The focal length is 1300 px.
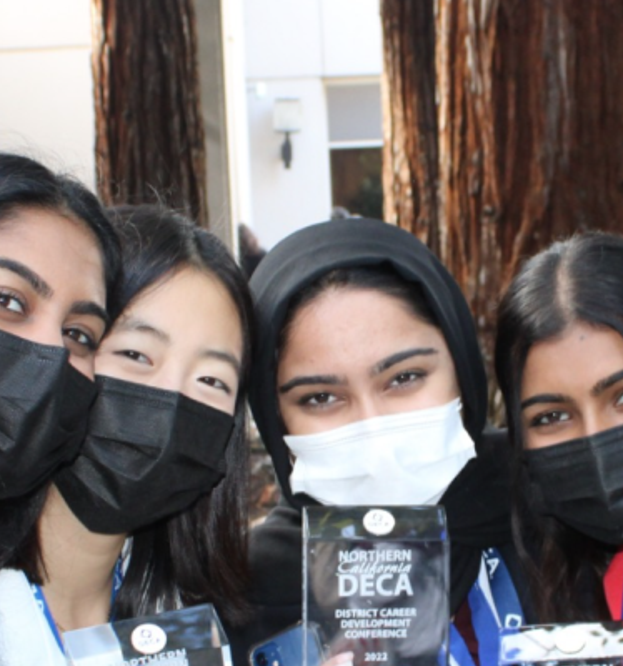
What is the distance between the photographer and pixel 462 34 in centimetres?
418

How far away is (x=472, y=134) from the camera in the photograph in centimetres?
415

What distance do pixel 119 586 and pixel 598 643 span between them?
96cm

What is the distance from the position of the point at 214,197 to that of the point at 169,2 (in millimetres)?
5511

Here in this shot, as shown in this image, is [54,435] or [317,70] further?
[317,70]

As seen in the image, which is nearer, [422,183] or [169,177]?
[422,183]

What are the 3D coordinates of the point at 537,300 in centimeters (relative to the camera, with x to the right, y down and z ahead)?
(44, -6, 252)

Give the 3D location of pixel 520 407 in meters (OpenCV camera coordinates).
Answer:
(0.41, 0.15, 2.52)

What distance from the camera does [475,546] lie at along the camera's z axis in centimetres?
259

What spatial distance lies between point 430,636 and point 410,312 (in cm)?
66

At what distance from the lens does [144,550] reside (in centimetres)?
260

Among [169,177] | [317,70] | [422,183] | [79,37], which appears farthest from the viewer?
[317,70]

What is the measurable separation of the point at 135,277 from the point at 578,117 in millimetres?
2028

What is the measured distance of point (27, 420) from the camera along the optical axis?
194cm

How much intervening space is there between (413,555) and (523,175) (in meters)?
2.05

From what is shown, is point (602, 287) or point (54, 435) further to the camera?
point (602, 287)

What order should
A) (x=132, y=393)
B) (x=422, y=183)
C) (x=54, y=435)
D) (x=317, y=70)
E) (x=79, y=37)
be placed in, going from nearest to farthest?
(x=54, y=435) → (x=132, y=393) → (x=422, y=183) → (x=79, y=37) → (x=317, y=70)

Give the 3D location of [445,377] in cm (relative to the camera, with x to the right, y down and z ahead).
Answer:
(27, 9, 255)

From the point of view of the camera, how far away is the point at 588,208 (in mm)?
3994

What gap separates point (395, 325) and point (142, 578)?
71 cm

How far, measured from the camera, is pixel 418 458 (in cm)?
247

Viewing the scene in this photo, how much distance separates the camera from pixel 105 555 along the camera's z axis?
2.48 metres

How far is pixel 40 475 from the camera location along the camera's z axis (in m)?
2.07
